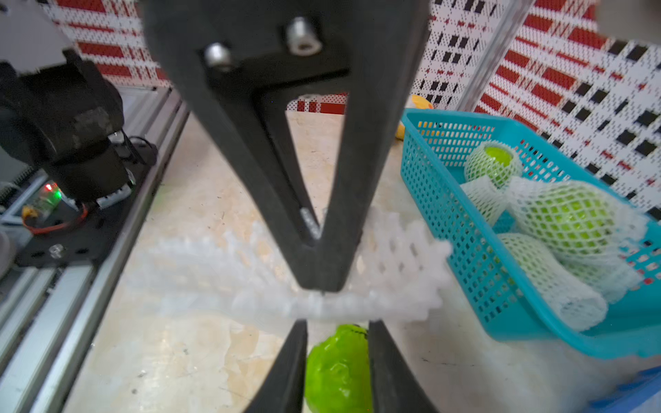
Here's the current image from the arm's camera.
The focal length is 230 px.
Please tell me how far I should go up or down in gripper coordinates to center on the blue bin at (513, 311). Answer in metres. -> The gripper should go 0.097 m down.
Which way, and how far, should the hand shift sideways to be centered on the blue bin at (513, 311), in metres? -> Something like 0.170 m to the right.
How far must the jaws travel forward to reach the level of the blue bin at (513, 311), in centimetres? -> Still 9.3 cm.
